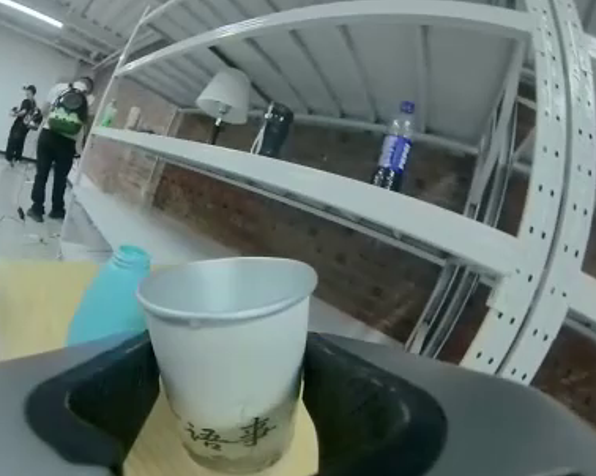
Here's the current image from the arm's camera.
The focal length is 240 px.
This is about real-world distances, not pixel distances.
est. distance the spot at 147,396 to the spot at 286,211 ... 112 cm
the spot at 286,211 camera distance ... 117 cm
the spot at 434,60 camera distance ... 50 cm
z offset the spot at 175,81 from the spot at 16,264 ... 82 cm
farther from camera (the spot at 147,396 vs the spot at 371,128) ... The spot at 371,128
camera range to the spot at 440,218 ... 34 cm
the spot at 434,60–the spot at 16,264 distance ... 96 cm
